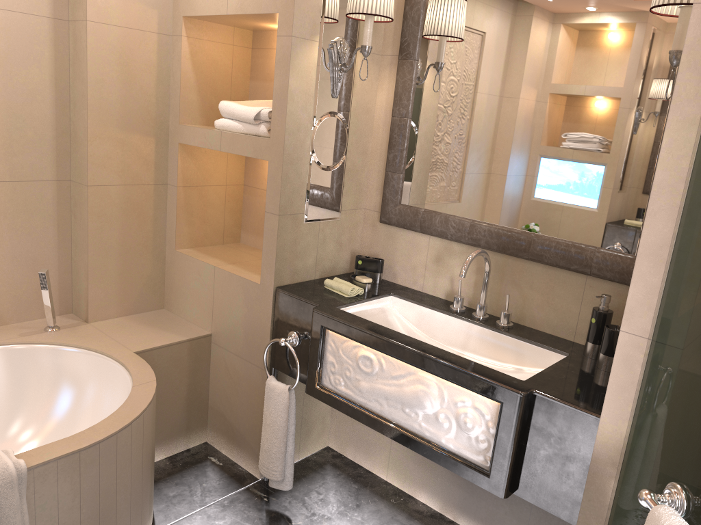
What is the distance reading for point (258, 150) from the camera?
2318mm

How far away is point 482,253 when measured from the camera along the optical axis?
212 centimetres

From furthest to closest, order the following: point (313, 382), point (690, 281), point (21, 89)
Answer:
point (690, 281), point (21, 89), point (313, 382)

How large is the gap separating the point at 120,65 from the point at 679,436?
2.84m

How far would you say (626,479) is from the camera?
8.38 feet

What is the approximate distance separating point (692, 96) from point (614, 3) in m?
0.91

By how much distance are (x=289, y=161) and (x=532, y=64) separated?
3.01ft

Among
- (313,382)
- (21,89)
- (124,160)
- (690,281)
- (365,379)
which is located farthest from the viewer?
(690,281)

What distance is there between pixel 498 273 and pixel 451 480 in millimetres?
852

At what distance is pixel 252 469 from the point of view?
2.58 m

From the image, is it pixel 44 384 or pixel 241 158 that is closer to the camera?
pixel 44 384

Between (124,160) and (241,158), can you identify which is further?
(241,158)

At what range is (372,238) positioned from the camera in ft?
8.67

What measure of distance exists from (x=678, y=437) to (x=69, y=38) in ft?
10.0

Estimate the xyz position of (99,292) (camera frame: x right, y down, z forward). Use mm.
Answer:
(-1092, 133, 2641)

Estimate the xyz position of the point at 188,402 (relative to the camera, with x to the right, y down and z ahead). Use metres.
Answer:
(-0.71, 0.61, 2.66)

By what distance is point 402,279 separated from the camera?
2.55 meters

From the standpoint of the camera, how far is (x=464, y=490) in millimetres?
2373

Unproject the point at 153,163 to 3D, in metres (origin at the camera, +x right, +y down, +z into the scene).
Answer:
(-0.87, -0.44, 2.68)

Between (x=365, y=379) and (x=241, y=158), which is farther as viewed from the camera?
(x=241, y=158)

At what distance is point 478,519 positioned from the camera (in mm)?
2345

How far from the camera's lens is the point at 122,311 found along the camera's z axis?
2.75 m

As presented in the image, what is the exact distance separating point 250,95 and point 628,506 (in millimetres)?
2460
